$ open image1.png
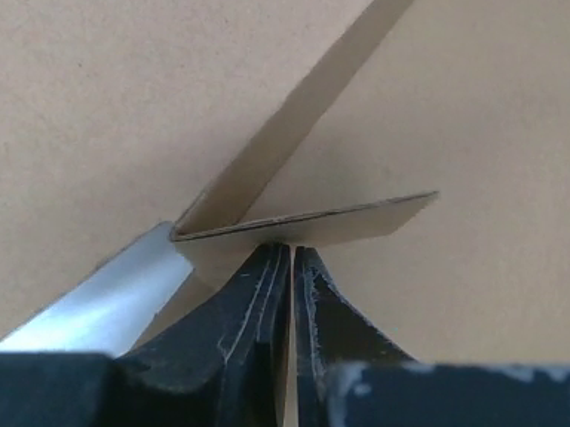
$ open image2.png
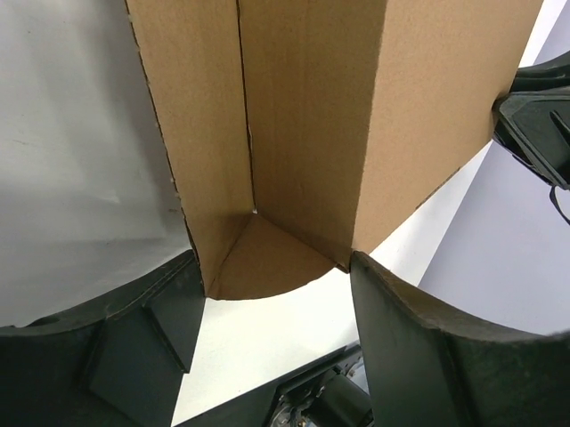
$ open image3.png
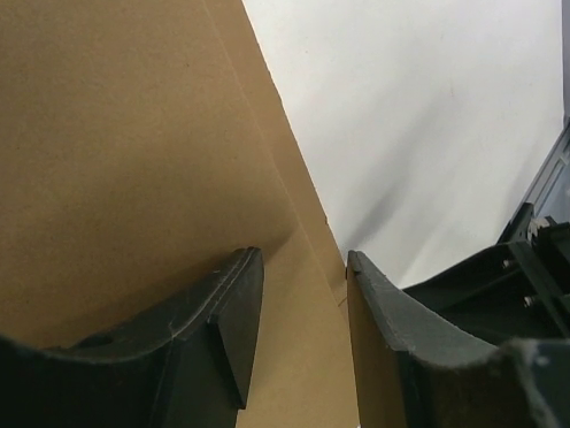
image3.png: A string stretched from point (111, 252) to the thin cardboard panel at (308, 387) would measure 4.2 in.
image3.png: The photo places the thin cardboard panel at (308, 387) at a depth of 7.4 in.
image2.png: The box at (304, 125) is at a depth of 4.9 in.
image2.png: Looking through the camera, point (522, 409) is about 1.7 in away.
